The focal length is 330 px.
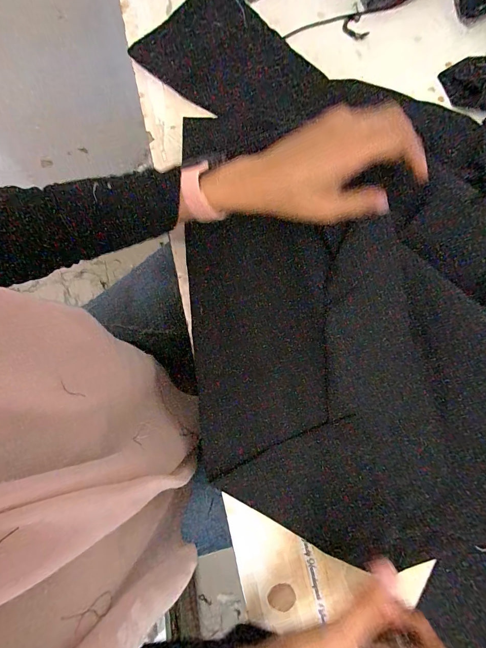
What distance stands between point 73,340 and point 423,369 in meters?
0.359

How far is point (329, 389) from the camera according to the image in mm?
391

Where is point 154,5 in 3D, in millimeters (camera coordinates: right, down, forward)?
(-121, -430, 458)

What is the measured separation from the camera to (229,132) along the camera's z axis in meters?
0.435

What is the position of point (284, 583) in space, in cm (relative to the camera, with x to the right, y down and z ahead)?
(4.0, 25.8, 31.8)

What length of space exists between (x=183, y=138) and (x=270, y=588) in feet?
1.711

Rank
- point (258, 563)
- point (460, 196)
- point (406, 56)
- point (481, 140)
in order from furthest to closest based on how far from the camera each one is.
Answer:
point (406, 56) → point (481, 140) → point (460, 196) → point (258, 563)

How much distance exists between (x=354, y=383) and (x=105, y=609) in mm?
308

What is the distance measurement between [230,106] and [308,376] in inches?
14.02

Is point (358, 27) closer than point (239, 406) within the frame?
No

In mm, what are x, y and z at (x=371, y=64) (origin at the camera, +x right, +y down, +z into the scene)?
(168, -340, 452)

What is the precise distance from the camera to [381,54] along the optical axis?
45.4cm

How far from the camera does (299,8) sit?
456 millimetres

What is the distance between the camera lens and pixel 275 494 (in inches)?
14.31

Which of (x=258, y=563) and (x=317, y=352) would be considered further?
(x=317, y=352)

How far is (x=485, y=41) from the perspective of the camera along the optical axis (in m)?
0.451

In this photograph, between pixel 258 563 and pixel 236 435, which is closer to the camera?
pixel 258 563

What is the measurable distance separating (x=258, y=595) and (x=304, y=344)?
25.9 centimetres

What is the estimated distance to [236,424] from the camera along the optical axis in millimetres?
395

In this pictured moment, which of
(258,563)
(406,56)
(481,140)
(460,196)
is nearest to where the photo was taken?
(258,563)

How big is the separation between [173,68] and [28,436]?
47.5cm

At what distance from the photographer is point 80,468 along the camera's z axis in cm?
18.0

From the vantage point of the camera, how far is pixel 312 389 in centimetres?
39.5
